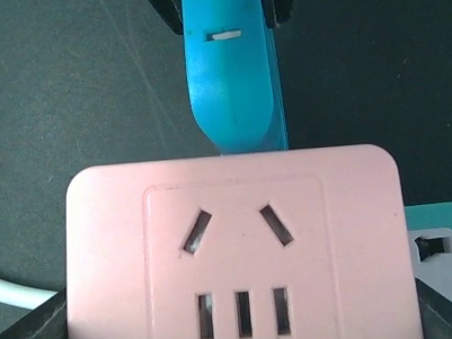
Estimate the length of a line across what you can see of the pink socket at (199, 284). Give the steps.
Actual size ≈ 5.9 cm
Opposite edges: (68, 287), (414, 281)
Apparent size = √((414 − 68)² + (287 − 281)²) = 346 px
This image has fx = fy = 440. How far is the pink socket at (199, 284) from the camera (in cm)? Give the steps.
Distance = focal length × actual size ÷ apparent size = 440 × 5.9 ÷ 346 = 7.5 cm
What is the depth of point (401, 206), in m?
0.08
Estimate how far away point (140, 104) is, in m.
0.17
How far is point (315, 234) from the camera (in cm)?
7.6
